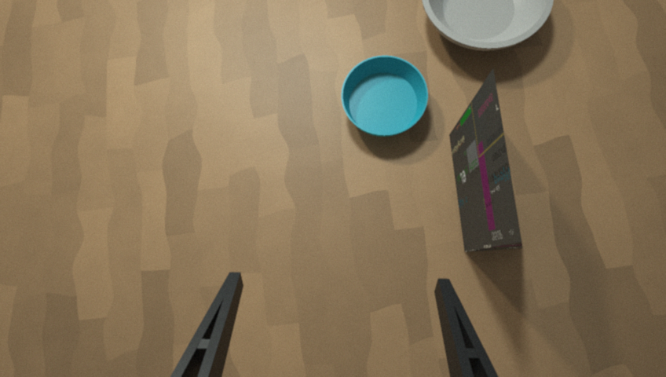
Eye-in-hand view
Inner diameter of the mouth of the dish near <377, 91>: 6 centimeters
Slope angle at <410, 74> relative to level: 73°
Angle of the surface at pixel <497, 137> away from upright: 0°
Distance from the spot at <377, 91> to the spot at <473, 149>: 9 centimeters
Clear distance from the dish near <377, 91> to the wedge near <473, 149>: 2 centimeters
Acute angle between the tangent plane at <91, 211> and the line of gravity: 90°
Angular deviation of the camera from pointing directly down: 13°
